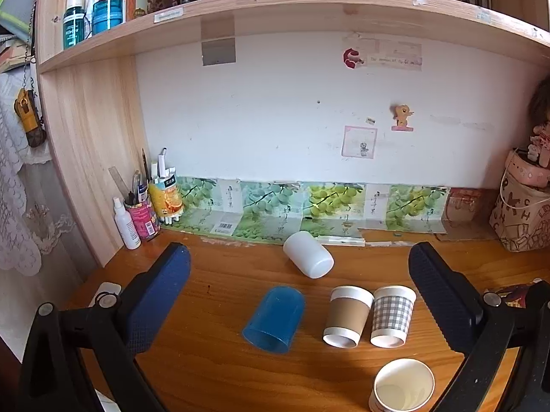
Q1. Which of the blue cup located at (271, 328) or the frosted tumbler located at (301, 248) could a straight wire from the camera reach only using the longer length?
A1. the frosted tumbler

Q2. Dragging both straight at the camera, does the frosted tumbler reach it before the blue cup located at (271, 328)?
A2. no

